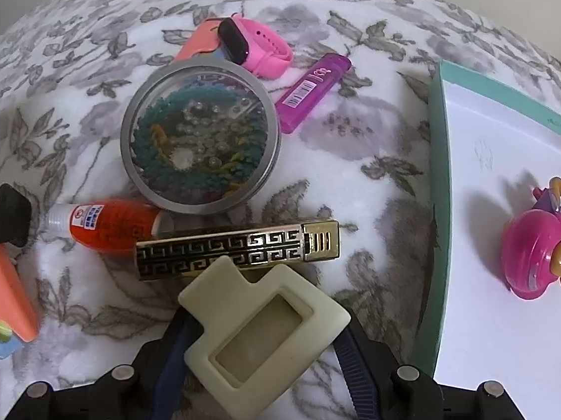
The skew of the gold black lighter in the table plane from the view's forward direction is 82°.
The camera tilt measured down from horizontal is 62°.
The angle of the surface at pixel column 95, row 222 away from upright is 84°.
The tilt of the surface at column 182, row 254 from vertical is 55°.
